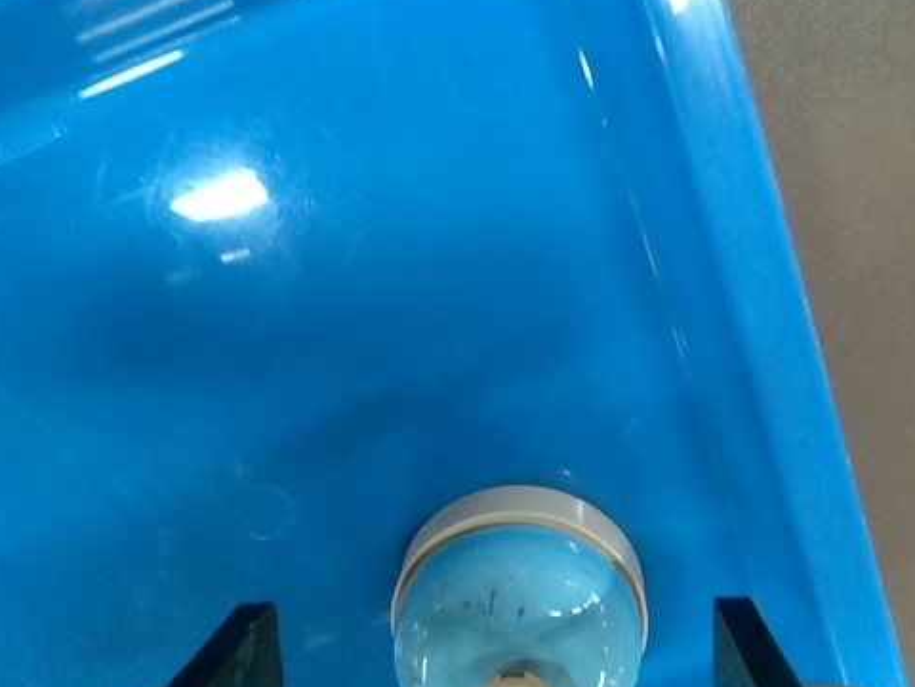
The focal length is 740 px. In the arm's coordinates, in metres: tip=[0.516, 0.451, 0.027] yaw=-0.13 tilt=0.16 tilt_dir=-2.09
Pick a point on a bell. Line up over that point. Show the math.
Bell: at (517, 619)
Spot straight below the gripper: (495, 613)
Error right in the picture ~ 0.005 m
Error up in the picture ~ 0.003 m
Picture right, in the arm's axes = (cos(yaw), sin(yaw)) = (cos(-0.13), sin(-0.13)) = (0.992, -0.130)
Picture up, in the arm's axes = (-sin(yaw), cos(yaw)) = (0.130, 0.992)
Move = error right * picture right + error up * picture up = 0.005 * (0.992, -0.130) + 0.003 * (0.130, 0.992) = (0.005, 0.002) m
New position = tip + move = (0.516, 0.451) + (0.005, 0.002) = (0.521, 0.453) m
Length of the move = sqrt(0.005**2 + 0.002**2) = 0.005 m
Lined up already (within 0.02 m)? 0.005 < 0.02, so yes
